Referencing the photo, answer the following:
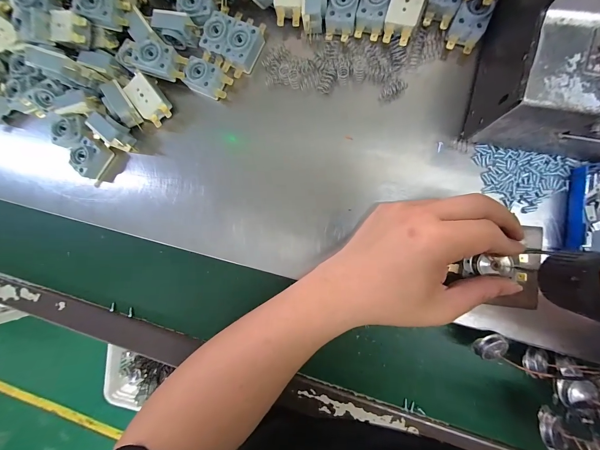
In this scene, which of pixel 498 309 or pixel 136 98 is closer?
pixel 498 309

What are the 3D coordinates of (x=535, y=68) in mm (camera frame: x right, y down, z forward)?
(138, -92, 152)

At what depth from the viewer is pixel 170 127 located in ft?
0.930

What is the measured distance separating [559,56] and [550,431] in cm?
26.3

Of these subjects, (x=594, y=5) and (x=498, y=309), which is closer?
(x=594, y=5)

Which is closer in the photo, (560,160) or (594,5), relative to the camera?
(594,5)

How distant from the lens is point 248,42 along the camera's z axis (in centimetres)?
24.6

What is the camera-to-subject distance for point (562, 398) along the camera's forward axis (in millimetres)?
206

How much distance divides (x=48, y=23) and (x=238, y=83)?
0.625 ft

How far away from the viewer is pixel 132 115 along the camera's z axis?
0.858 feet

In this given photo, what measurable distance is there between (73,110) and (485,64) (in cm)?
40.9

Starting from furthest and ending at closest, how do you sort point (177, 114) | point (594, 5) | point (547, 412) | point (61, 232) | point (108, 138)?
point (61, 232), point (177, 114), point (108, 138), point (547, 412), point (594, 5)

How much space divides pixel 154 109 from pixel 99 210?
0.454 ft

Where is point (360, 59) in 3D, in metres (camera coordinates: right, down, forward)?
(0.056, -0.153, 0.239)

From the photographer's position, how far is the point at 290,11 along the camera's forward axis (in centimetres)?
24.7

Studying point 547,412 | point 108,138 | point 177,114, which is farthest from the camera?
point 177,114

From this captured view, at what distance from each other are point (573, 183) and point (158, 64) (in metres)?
0.380

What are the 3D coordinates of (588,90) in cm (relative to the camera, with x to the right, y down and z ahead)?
(16.4, -7.7, 14.8)

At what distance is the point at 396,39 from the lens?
23.3 centimetres

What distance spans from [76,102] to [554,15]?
0.413 metres

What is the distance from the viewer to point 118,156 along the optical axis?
0.949ft

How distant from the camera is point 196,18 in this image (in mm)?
258

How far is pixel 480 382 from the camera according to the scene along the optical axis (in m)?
0.249
